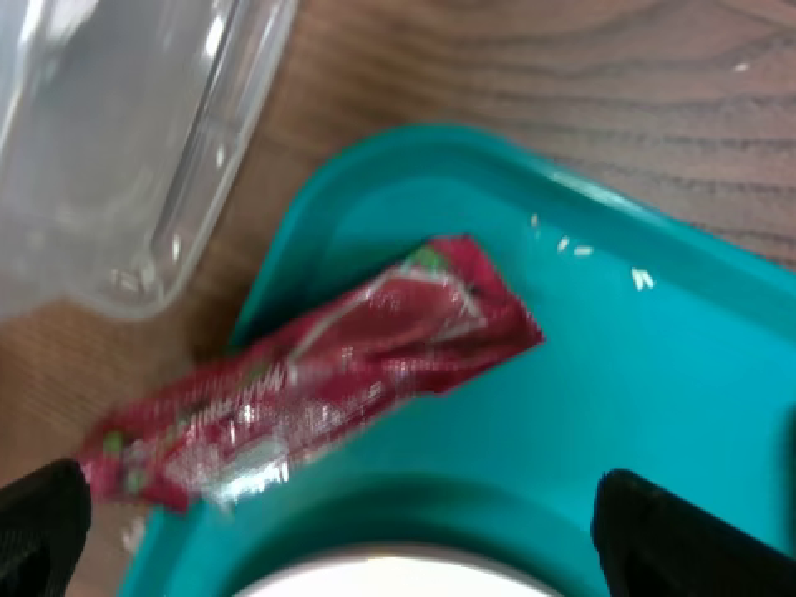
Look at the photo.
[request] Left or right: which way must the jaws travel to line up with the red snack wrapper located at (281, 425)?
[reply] Confirmed: left.
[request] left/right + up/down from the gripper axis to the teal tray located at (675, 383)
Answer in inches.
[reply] The alignment correction needed for the teal tray located at (675, 383) in the tool frame is 4.2 inches to the right and 1.0 inches down.
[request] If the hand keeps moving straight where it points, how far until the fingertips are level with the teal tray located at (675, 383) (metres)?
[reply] Approx. 0.069 metres.
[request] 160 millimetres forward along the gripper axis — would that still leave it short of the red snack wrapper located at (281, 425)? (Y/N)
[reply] N
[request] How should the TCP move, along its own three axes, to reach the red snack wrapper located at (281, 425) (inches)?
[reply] The TCP reaches the red snack wrapper located at (281, 425) after a tool-frame translation of 0.8 inches to the left, 1.6 inches down and 2.7 inches forward.
